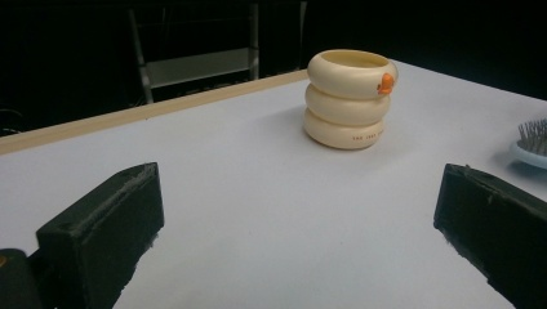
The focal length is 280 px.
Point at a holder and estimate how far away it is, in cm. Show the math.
Location: (350, 98)
Edge pixels: (304, 95), (388, 103)
Span in pixels = √((388 - 304)² + (103 - 95)²) = 84 px
Actual span ≈ 9.6 cm
Distance from the camera = focal length × actual span / span in pixels = 280 × 9.6 / 84 = 32.0 cm
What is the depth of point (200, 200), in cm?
26.2
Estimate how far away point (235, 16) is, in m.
1.761
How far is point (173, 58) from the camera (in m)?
1.632
